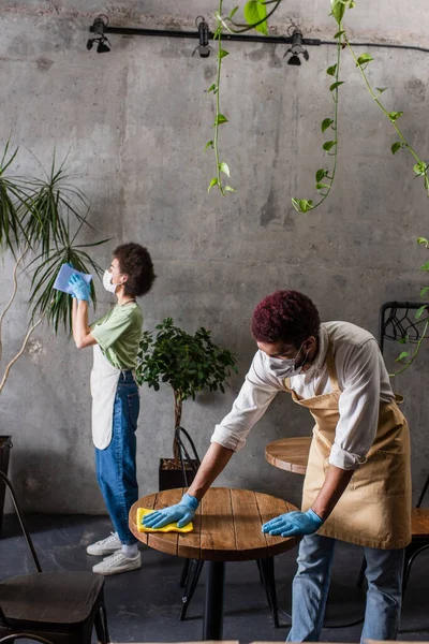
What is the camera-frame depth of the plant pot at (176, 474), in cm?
427.7
